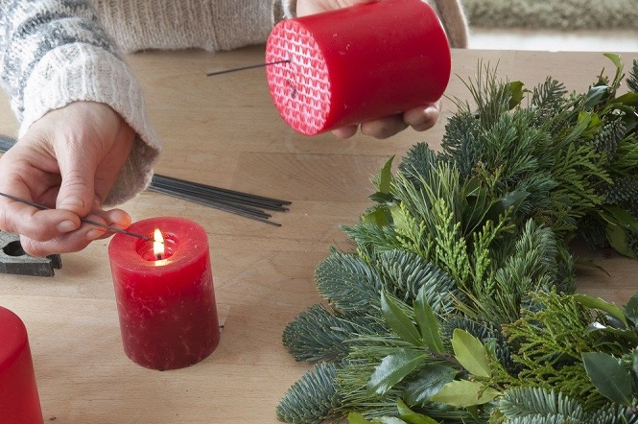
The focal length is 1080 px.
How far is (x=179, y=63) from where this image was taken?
1.21 m

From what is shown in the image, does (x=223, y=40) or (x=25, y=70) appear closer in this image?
(x=25, y=70)

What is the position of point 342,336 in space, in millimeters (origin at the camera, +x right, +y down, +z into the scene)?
(17, 91, 795)

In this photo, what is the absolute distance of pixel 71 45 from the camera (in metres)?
0.96

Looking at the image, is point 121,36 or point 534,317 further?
point 121,36

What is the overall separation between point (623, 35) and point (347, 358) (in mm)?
1782

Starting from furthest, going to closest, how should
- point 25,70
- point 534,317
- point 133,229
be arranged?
1. point 25,70
2. point 133,229
3. point 534,317

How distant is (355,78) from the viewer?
83 centimetres

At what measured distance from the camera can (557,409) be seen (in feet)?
2.09

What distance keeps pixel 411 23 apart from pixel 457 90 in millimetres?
280

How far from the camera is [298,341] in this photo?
0.81 m

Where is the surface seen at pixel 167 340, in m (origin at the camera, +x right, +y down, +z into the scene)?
(-0.11, 0.10, 0.81)

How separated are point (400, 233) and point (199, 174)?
30 cm

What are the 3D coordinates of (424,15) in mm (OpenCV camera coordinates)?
(84, -156, 852)

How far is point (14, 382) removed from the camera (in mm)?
690

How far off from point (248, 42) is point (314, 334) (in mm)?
527

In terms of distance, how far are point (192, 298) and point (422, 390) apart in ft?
0.63

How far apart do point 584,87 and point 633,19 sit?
136 centimetres

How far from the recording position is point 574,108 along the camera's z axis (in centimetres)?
91

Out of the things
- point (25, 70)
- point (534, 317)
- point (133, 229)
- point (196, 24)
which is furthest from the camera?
point (196, 24)

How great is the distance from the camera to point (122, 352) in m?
0.84

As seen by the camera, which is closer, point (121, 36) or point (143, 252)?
point (143, 252)

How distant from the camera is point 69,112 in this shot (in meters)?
0.92
